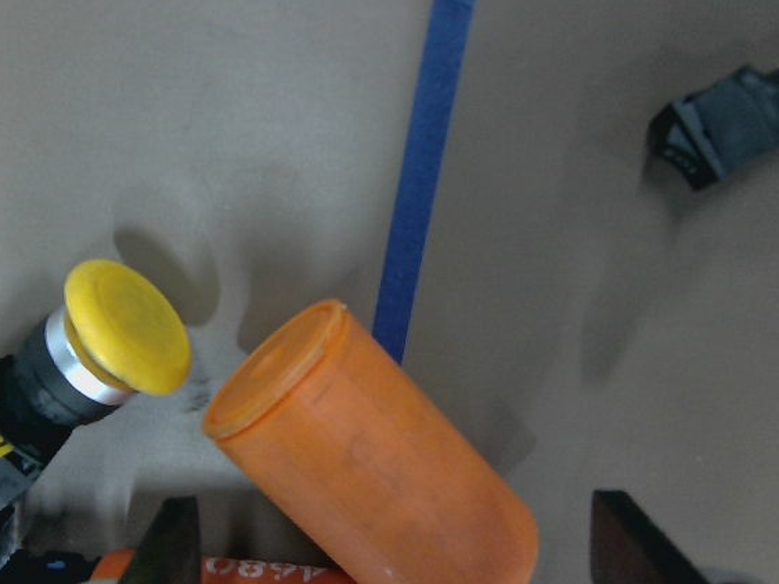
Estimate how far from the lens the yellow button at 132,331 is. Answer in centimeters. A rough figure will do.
15
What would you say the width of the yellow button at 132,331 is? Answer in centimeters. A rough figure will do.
4
